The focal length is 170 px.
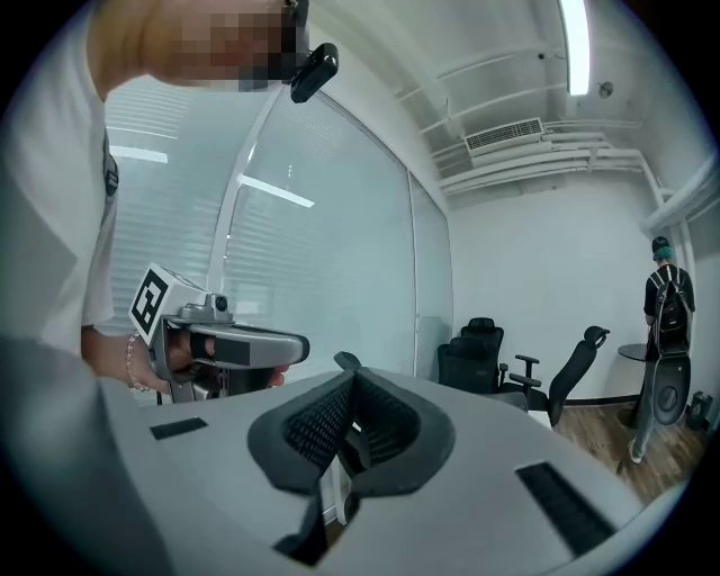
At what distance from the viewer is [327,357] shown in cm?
61.9

